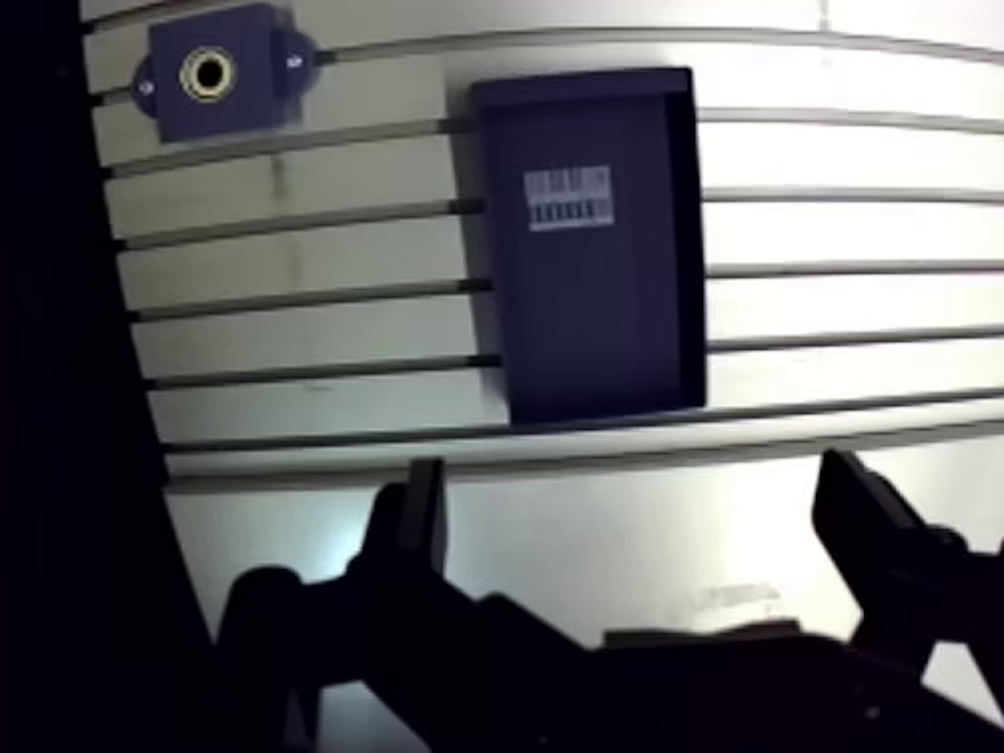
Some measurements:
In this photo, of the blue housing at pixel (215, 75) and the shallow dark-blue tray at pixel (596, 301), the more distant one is the shallow dark-blue tray.
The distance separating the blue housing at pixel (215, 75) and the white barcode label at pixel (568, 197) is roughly 8.8 inches.
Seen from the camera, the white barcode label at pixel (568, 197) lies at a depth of 17.6 inches.
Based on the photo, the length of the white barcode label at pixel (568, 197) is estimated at 2.0 inches.
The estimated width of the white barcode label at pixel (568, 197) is 1.4 inches.
